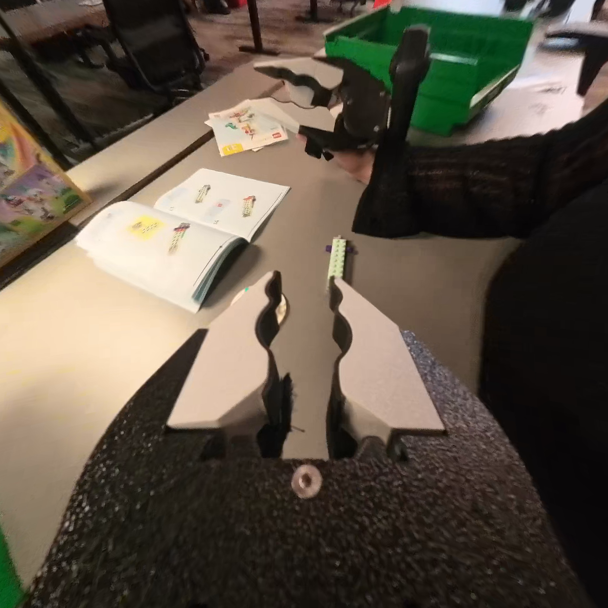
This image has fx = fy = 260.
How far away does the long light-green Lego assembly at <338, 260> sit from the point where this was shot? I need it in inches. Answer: The camera is 12 inches from the long light-green Lego assembly at <338, 260>.
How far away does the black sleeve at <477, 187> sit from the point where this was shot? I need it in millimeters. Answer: 296 millimeters.
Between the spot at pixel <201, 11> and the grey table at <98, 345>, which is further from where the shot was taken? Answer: Probably the spot at pixel <201, 11>.
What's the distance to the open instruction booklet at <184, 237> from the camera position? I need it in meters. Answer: 0.31 meters or so.
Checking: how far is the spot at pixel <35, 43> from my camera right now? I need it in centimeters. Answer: Depth: 156 centimeters.
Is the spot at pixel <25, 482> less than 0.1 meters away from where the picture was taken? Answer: nope
